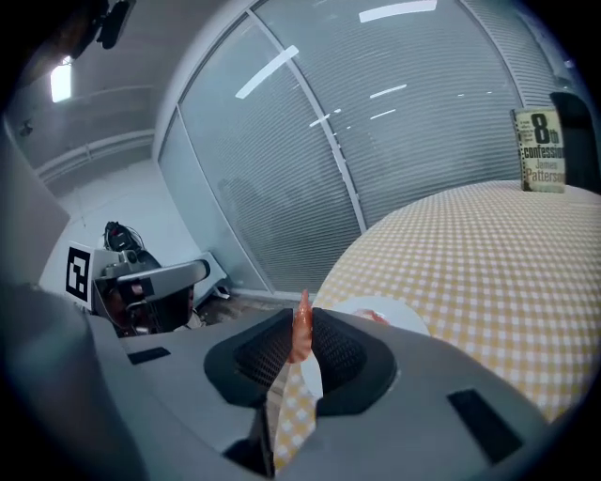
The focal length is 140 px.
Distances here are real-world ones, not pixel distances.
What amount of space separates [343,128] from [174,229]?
226.6 centimetres

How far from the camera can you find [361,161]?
598mm

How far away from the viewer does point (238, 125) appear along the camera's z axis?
73.7 centimetres

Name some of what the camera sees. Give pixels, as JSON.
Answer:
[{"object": "orange shrimp", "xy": [301, 329]}]

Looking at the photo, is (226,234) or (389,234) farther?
(226,234)

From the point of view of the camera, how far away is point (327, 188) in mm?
737

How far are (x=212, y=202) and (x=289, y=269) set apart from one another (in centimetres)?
95.0

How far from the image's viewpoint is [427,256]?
0.214m

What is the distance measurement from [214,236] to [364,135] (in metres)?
1.624

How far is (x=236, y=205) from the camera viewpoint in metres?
1.084

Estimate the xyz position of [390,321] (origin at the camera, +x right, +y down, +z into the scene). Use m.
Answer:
(0.110, 0.102, 0.147)

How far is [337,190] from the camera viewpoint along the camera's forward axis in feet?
2.353

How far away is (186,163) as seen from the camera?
110.7cm

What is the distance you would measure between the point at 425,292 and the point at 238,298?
209.2cm

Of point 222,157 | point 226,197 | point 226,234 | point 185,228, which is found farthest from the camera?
point 185,228

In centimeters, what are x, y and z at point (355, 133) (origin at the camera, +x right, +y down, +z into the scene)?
(24.8, -49.4, 54.6)

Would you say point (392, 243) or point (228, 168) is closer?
point (392, 243)

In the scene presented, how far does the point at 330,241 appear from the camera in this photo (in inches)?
35.09
